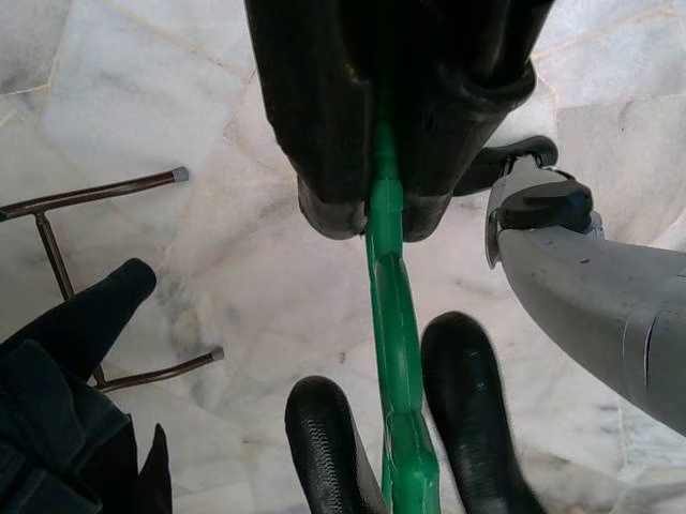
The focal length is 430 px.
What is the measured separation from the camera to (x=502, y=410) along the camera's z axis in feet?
0.288

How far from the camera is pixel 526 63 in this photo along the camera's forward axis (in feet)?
0.204

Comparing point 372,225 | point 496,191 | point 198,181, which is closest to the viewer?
point 372,225

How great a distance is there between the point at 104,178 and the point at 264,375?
49.1cm

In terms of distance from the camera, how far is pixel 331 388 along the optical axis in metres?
0.110

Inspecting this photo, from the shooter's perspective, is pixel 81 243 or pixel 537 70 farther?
pixel 81 243

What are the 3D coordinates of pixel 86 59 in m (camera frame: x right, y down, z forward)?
(-0.415, -0.336, 0.691)

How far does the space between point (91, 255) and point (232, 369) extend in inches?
14.28

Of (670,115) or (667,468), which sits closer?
(670,115)

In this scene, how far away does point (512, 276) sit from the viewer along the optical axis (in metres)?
0.317

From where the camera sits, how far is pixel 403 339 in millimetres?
73

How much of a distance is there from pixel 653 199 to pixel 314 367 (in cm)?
68.6

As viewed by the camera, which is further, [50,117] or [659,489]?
[659,489]

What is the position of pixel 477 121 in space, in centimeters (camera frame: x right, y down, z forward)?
(1.9, -2.1, 6.1)

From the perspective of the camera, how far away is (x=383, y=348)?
75mm

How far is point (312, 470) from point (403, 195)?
68 millimetres

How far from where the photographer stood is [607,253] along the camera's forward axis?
0.809ft

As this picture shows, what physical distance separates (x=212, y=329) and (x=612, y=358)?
77.3cm

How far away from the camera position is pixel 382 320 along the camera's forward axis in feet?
0.255

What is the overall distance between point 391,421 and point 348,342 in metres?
0.796

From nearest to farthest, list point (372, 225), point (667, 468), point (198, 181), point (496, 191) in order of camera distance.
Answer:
point (372, 225)
point (496, 191)
point (198, 181)
point (667, 468)

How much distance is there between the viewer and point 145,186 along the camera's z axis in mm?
739

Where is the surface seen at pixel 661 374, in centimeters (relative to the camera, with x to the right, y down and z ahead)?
(14.4, 4.9, 19.2)
